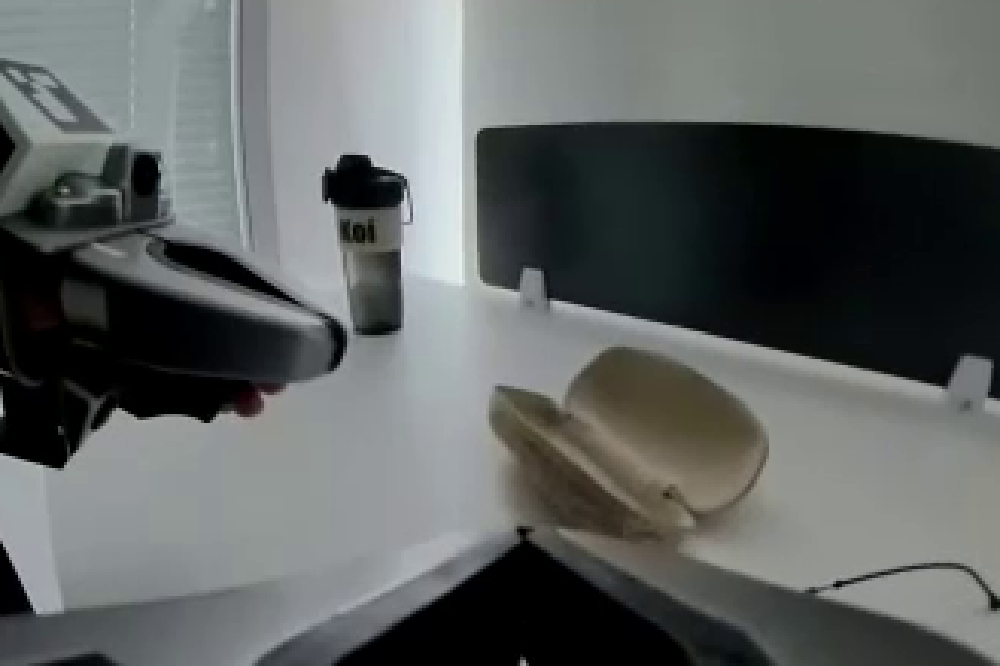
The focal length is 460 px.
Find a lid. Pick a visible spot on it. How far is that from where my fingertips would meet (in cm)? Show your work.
Where the fingertips would meet: pixel (501, 511), depth ≈ 10.7 cm
Lid: pixel (360, 183), depth ≈ 49.7 cm
Forward = object depth - fingertip depth = 49.7 - 10.7 = 39.0 cm
Right of the fingertips ≈ -18.6 cm
Down from the fingertips ≈ -18.0 cm
Total distance = √(forward² + right² + down²) = √(39.0² + (-18.6)² + (-18.0)²) = 46.8 cm
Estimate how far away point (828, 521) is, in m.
0.259
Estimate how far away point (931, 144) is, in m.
0.333
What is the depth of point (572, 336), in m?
0.576
